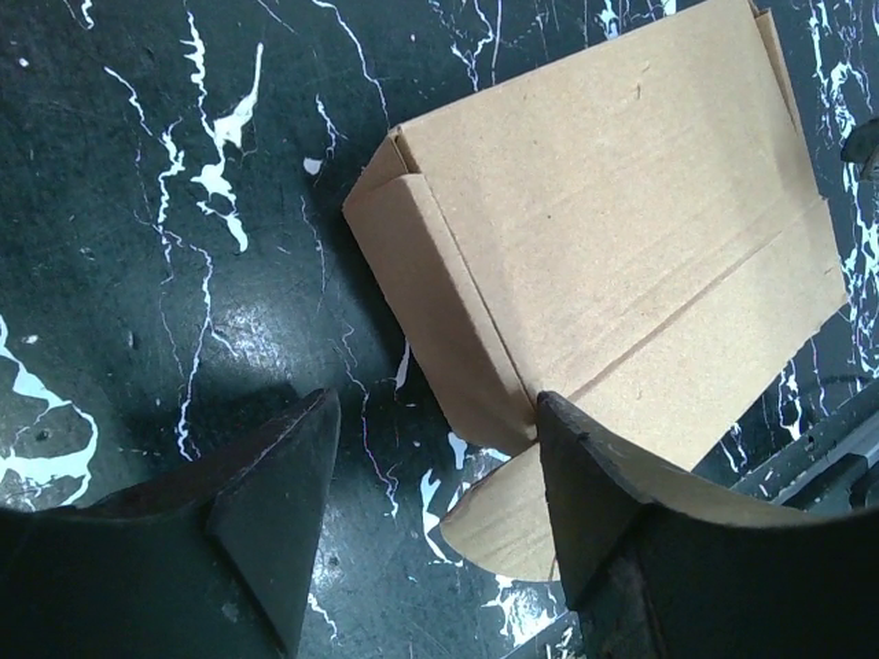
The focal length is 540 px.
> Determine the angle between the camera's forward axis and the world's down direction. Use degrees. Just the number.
30
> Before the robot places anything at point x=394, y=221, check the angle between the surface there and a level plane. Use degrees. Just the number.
90
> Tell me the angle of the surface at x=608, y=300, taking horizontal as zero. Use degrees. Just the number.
4
